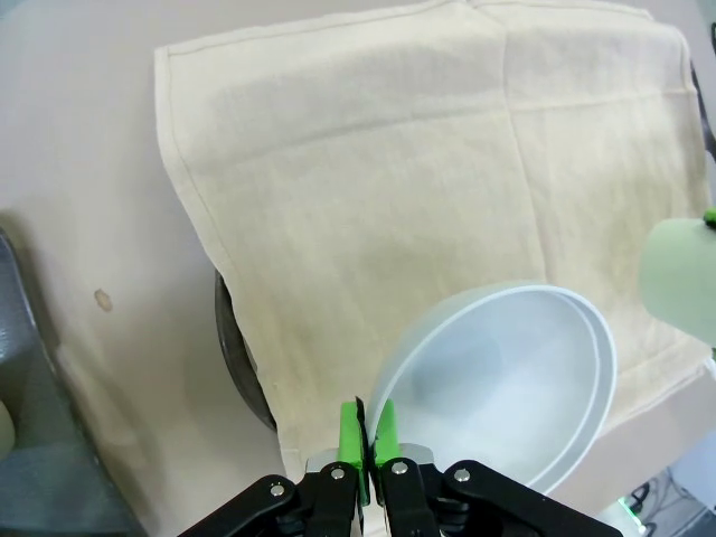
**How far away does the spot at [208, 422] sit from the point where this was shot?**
0.236 m

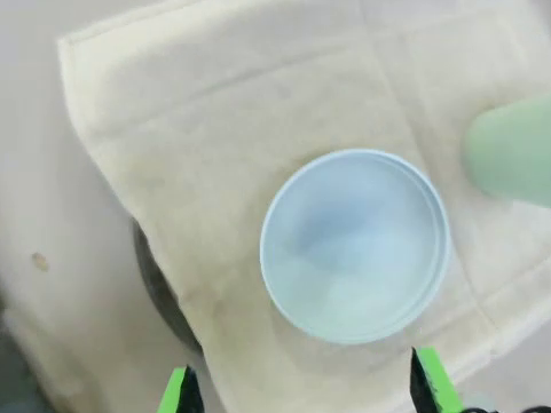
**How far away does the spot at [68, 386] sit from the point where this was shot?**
0.260 m

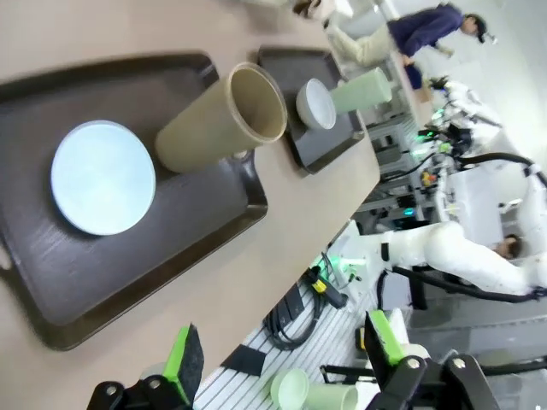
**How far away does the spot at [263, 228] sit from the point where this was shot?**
0.596 m

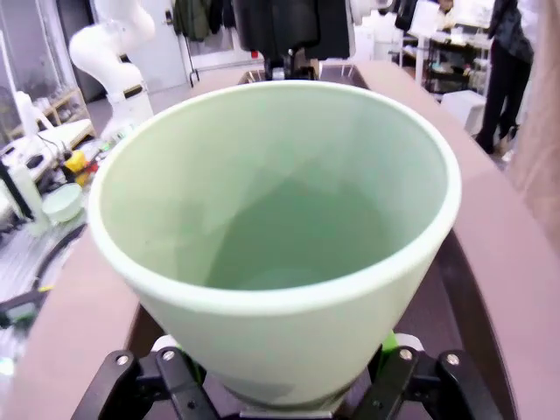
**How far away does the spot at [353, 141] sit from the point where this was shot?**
0.107 m

